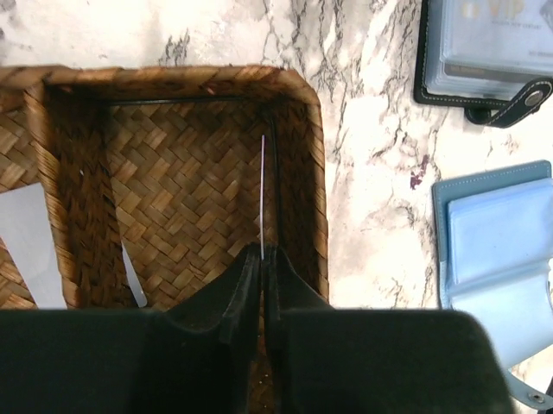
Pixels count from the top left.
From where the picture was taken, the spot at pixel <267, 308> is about 8.1 cm away.
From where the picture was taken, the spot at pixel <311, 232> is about 14.3 cm away.
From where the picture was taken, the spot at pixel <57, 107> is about 11.7 cm away.
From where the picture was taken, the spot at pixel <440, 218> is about 23.8 cm away.
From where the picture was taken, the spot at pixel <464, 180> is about 24.0 cm away.
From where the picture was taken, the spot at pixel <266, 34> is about 19.3 cm away.
